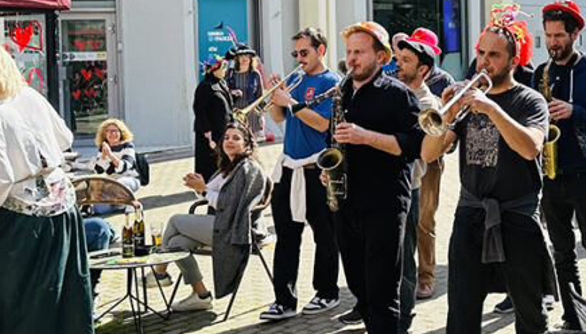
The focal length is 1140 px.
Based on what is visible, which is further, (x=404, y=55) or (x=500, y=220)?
(x=404, y=55)

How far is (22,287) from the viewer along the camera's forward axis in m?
6.04

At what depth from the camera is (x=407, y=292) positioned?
7.34m

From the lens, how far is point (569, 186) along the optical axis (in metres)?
6.94

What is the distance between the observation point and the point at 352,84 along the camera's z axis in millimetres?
6201

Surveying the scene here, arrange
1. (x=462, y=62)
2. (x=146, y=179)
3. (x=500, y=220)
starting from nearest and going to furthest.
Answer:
(x=500, y=220) → (x=146, y=179) → (x=462, y=62)

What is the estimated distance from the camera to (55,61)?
32.2 feet

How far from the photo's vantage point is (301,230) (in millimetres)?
8004

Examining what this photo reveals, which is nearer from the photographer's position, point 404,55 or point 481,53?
point 481,53

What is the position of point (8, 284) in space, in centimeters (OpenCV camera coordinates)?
(-143, 60, 603)

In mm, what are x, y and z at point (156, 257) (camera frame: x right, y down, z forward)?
(-896, 609, 7771)

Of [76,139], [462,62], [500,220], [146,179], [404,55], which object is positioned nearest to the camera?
[500,220]

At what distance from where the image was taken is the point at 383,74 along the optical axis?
20.6 ft

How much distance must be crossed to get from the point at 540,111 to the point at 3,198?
8.91 ft

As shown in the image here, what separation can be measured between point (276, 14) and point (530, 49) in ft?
49.9

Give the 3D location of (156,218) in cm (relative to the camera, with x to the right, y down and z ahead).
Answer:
(-144, 56, 1249)

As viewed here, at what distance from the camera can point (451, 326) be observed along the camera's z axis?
5.56 m

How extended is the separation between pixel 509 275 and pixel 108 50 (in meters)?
14.7

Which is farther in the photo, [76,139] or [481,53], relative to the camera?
[76,139]

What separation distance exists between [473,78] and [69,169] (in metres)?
6.14

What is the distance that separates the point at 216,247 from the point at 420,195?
1.61 meters

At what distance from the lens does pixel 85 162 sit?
1120 cm

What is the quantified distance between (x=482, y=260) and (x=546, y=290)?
1.32 ft
